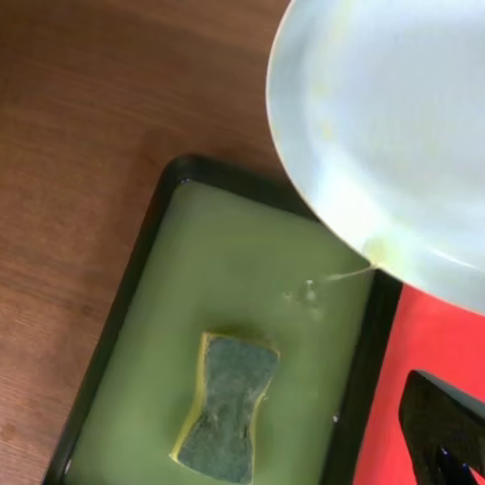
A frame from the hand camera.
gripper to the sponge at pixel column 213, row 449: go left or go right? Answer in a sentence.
In this image, the sponge at pixel column 213, row 449 sits on the gripper's right.
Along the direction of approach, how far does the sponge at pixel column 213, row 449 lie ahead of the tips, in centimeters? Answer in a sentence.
The fingertips would draw level with the sponge at pixel column 213, row 449 after a forward move of 13.2 cm.
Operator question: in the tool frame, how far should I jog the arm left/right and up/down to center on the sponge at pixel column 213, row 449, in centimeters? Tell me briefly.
Move 1.7 cm to the right and 18.2 cm down.
